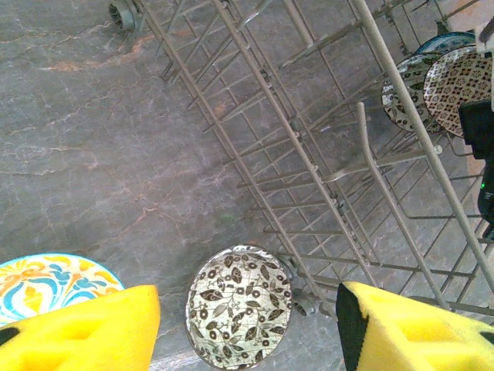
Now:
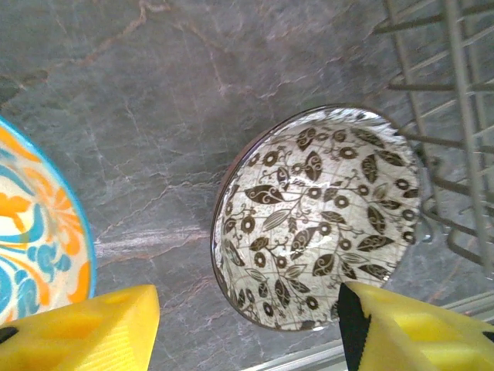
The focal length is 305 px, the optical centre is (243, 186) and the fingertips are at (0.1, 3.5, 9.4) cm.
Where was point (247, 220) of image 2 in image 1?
[203, 311]
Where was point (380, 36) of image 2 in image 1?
[261, 204]
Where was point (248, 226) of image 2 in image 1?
[204, 315]
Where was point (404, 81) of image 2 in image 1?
[272, 227]
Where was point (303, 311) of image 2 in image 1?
[239, 359]
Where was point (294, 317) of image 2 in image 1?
[234, 363]
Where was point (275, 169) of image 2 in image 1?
[216, 280]
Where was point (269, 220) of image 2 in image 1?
[216, 310]
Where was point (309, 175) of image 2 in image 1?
[235, 281]
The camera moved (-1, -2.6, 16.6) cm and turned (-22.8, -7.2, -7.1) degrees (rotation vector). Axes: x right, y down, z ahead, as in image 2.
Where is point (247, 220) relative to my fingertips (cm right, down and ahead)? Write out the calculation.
In image 1: (203, 311)
Lens distortion: small
With the camera's turn undone = (203, 311) rotated by (22.8, 7.2, 7.1) degrees = (237, 180)
Disparity in y = 180 - 220 = -40 px
Pixels from centre = 180 - 186 = -6 px
Depth = (focal length * move down - pixels from centre * move ahead) / disparity = (305 * (-2.6) - (-6) * 16.6) / (-40) = (-793 - (-99.6)) / (-40) = -693.4 / (-40) = 17.3 cm
Right of the camera = (x - centre x) * depth / focal length = (247 - 243) * 17.3 / 305 = 0.2 cm
Down from the camera = (y - centre y) * depth / focal length = (220 - 186) * 17.3 / 305 = 1.9 cm
Offset = (right, down, depth) - fingertips = (0.2, 1.9, 17.3) - (0.1, 3.5, 9.4) = (0.1, -1.6, 7.9) cm
Between the fingers? no
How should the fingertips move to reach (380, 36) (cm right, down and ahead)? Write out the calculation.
In image 1: (261, 204)
Lens distortion: small
With the camera's turn undone = (261, 204) rotated by (22.8, 7.2, 7.1) degrees = (308, 83)
Disparity in x = 308 - 380 = -72 px
Pixels from centre = 308 - 243 = 65 px
Depth = (focal length * move right - pixels from centre * move ahead) / disparity = (305 * (-1) - 65 * 16.6) / (-72) = (-305 - 1079) / (-72) = -1384 / (-72) = 19.2 cm
Right of the camera = (x - centre x) * depth / focal length = (380 - 243) * 19.2 / 305 = 8.6 cm
Down from the camera = (y - centre y) * depth / focal length = (36 - 186) * 19.2 / 305 = -9.4 cm
Offset = (right, down, depth) - fingertips = (8.6, -9.4, 19.2) - (0.1, 3.5, 9.4) = (8.5, -12.9, 9.8) cm
Between the fingers? no
